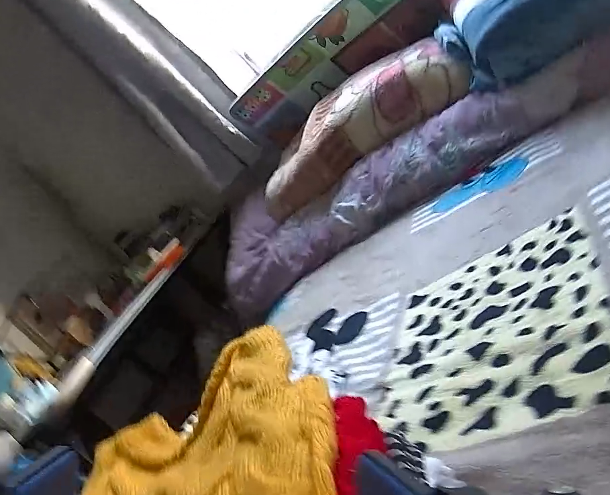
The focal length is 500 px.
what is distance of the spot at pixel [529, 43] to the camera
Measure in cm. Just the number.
75.7

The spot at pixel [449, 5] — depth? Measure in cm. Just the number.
101.8

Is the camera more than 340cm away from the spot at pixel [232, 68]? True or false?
False.

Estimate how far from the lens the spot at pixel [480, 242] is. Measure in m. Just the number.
0.644

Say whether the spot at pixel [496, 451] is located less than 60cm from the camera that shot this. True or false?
True.

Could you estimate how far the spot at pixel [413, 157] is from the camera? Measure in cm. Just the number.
93.2

